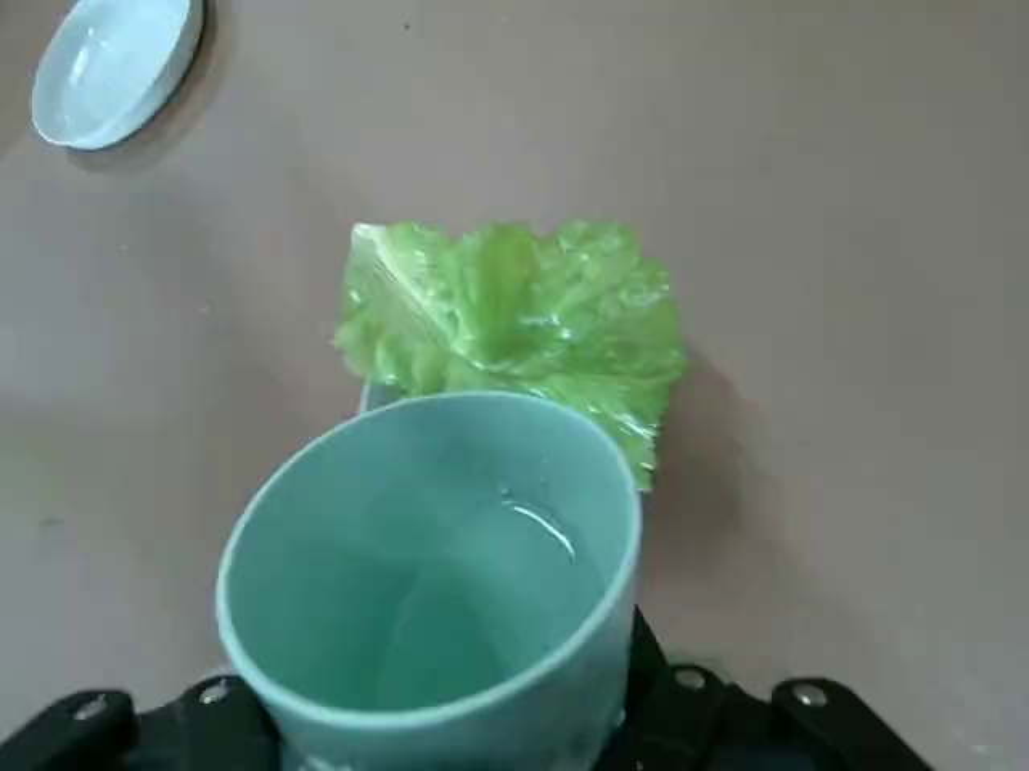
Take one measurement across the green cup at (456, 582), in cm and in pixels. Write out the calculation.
Actual size ≈ 6.9 cm
Edge pixels: (217, 582), (632, 582)
Size in pixels = 632 - 217 = 415 px
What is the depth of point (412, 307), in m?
0.26
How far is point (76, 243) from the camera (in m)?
0.48
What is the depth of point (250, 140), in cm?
42.6
